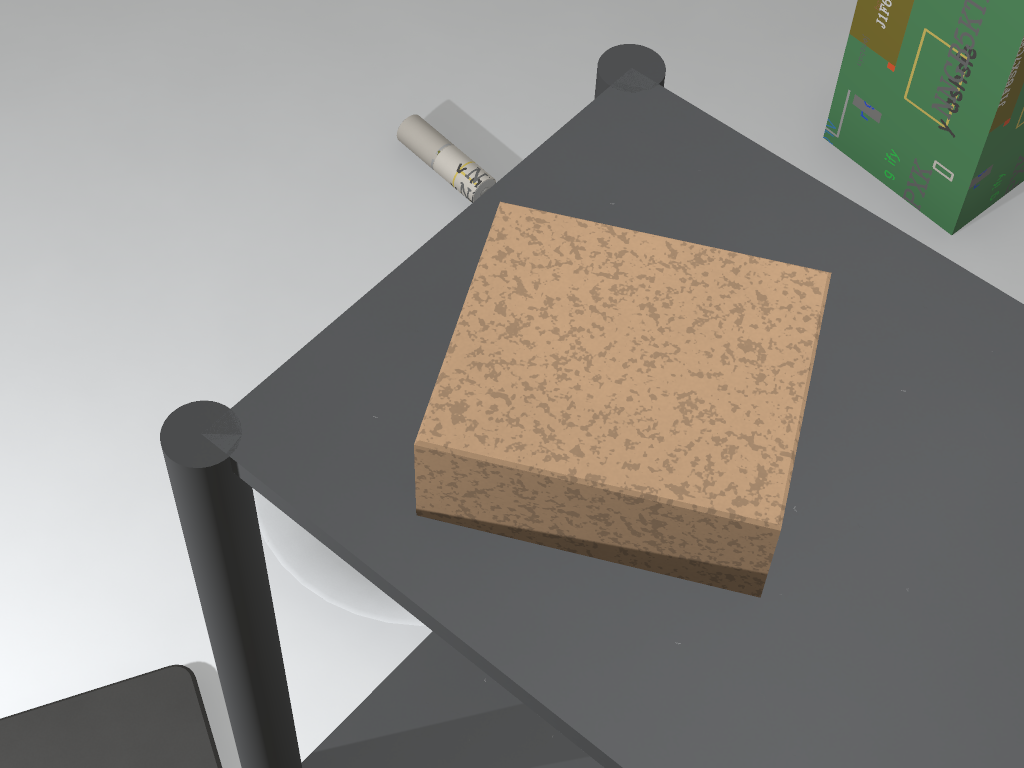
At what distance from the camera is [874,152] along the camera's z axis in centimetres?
97.2

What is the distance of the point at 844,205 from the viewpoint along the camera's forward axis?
16.77 inches

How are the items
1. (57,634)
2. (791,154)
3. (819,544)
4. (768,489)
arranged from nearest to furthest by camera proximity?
1. (768,489)
2. (819,544)
3. (57,634)
4. (791,154)

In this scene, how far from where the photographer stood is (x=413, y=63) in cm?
102.8

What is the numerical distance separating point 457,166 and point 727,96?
0.580 feet

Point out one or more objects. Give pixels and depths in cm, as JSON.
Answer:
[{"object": "battery", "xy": [444, 158], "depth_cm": 96.1}]

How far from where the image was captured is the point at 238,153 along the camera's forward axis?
0.982 metres

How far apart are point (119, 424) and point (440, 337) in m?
0.508

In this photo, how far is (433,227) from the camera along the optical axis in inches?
37.54

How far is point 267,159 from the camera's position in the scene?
0.980m

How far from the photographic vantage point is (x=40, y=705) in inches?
30.76

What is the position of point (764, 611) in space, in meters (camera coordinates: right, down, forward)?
(0.053, 0.047, 0.359)

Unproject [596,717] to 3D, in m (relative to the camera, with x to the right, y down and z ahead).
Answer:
(0.017, 0.067, 0.344)

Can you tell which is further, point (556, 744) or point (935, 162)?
point (935, 162)

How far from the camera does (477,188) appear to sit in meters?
0.950

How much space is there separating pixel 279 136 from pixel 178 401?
7.50 inches

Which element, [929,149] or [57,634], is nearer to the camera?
[57,634]

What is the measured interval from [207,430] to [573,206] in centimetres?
10.7
